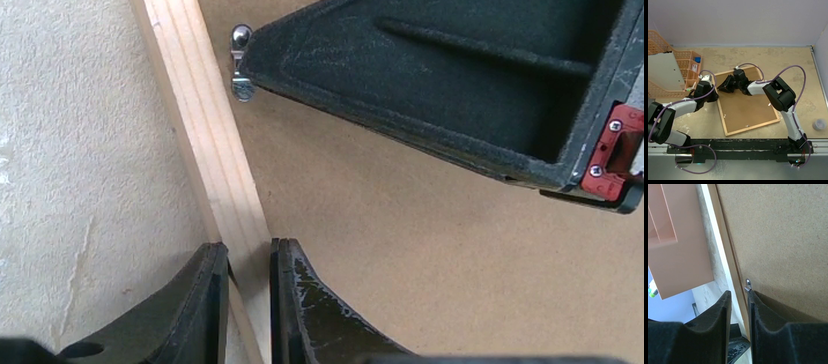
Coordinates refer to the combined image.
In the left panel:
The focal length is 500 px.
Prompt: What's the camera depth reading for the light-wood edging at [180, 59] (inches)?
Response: 5.2 inches

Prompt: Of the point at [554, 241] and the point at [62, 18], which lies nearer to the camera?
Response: The point at [62, 18]

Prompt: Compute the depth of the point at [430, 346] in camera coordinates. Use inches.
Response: 7.9 inches

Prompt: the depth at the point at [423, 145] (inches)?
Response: 4.8 inches

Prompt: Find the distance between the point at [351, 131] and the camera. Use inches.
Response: 6.9 inches

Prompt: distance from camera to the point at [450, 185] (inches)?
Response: 7.7 inches

